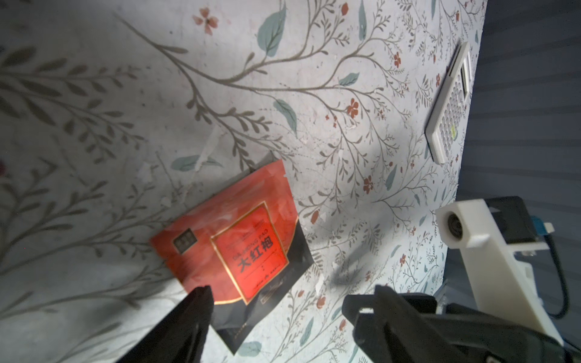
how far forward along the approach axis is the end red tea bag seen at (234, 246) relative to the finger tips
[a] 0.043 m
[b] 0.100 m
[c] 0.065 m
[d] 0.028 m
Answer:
d
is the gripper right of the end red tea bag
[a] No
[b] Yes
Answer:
b
